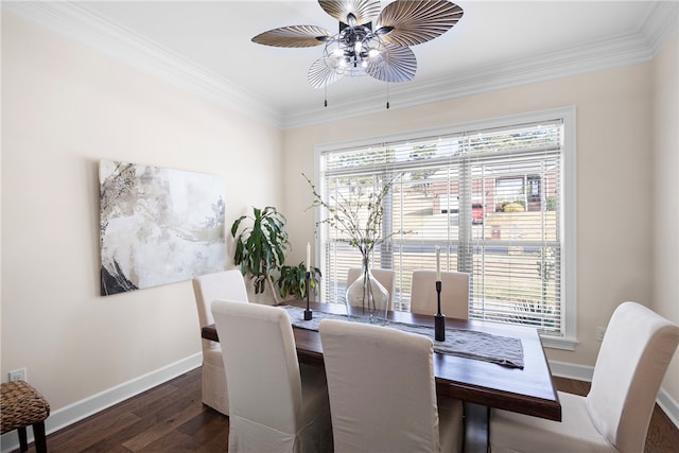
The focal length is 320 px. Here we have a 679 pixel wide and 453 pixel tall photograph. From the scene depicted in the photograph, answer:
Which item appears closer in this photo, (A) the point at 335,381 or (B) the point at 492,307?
(A) the point at 335,381

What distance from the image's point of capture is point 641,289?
99.5 inches

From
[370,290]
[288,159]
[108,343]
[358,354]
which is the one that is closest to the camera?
[358,354]

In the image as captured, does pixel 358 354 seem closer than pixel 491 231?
Yes

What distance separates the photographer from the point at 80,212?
7.41 ft

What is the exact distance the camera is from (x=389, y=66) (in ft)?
7.09

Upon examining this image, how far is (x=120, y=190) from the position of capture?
2445mm

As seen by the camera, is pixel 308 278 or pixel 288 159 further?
pixel 288 159

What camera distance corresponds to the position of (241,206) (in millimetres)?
3617

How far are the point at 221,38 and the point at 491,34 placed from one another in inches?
82.1

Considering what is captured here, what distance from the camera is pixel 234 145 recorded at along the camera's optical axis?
3531 millimetres

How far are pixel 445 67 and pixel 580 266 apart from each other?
211 cm

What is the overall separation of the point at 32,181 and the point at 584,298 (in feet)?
13.6

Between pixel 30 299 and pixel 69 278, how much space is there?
0.23 meters

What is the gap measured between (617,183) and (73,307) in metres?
4.18

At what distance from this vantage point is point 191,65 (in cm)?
290

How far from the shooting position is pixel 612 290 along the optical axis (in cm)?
261

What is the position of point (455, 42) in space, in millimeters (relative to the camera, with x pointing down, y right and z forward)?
(-1469, 930, 2580)

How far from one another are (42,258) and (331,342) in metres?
2.04

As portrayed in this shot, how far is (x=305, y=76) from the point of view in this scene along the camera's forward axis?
3188mm

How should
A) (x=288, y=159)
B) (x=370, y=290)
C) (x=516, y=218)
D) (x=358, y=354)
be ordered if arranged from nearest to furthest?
1. (x=358, y=354)
2. (x=370, y=290)
3. (x=516, y=218)
4. (x=288, y=159)

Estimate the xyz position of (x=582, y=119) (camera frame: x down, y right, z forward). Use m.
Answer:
(-0.90, 2.04, 2.70)

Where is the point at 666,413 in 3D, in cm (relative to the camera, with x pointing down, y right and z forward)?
(128, 225, 222)
